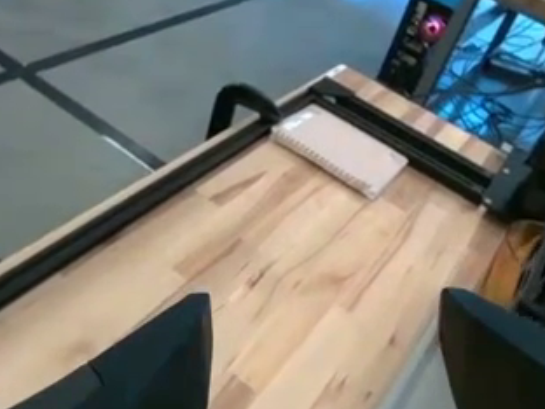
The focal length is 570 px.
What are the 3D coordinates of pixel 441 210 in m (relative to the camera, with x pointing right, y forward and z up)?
(0.237, 0.796, -0.009)

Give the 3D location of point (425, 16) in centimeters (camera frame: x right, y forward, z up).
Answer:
(74.0, 275.3, 90.8)

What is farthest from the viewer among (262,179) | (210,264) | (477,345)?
(262,179)

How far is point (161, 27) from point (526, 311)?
2762 millimetres

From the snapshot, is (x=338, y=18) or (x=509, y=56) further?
(x=338, y=18)

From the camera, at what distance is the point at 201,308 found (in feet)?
0.321

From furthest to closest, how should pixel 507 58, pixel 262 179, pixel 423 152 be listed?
pixel 507 58 > pixel 423 152 > pixel 262 179

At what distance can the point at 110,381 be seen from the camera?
6.9cm

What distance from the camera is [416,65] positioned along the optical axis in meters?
2.888

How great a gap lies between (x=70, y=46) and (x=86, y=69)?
186 mm

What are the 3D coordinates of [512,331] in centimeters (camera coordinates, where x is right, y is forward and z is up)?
(3.6, 8.4, -1.9)

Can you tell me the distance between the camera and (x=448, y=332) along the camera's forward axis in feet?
0.334

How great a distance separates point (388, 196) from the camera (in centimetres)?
79.0

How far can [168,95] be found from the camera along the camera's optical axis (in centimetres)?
237.8

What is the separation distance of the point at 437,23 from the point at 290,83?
2.502 feet

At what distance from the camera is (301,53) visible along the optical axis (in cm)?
301.9

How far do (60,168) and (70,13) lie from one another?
1.148m

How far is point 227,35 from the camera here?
2.924 m

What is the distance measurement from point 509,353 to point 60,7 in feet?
9.713

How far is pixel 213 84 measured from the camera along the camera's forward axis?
2536 mm

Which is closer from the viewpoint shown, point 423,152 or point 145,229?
point 145,229

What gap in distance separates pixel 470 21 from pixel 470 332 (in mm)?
2312
